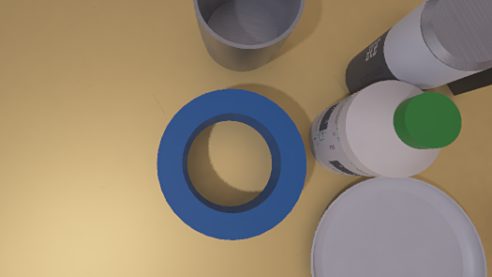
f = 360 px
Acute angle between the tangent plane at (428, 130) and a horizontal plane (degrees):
0
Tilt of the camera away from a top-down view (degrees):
6
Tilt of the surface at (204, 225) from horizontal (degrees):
0
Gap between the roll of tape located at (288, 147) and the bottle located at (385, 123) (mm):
16
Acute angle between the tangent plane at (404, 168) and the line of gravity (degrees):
34
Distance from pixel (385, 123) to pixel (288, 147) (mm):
84
